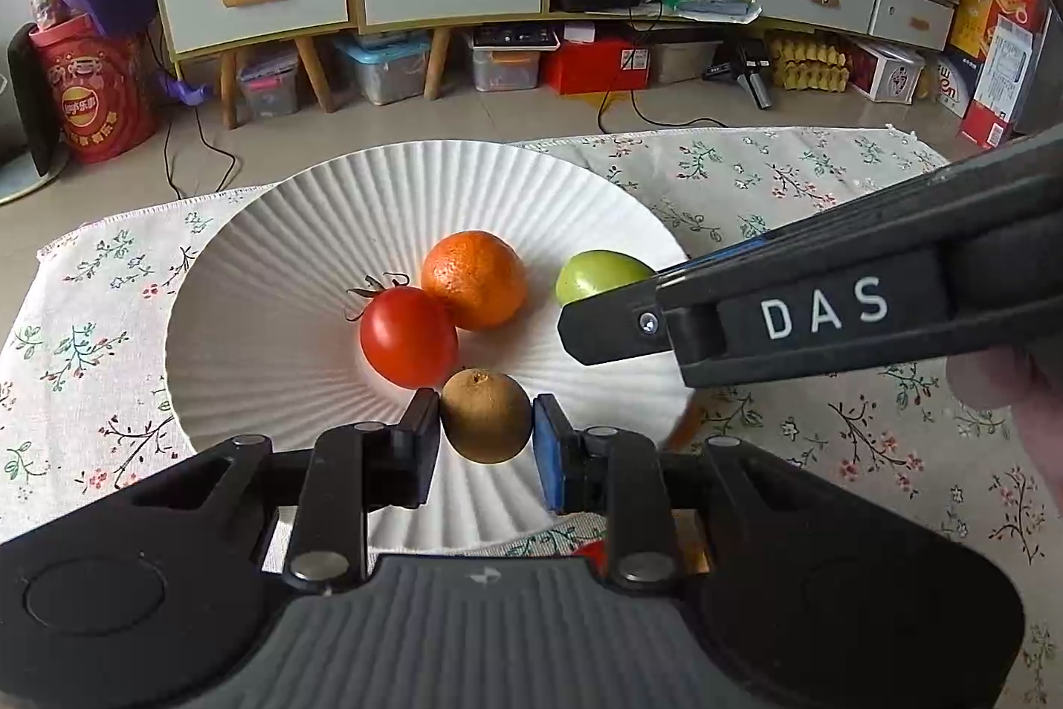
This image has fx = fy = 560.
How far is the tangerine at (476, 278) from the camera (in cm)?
22.3
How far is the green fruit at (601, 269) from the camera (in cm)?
16.2
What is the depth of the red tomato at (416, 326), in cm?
20.7
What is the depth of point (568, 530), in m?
0.178
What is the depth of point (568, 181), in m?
0.262
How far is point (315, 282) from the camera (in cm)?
24.0
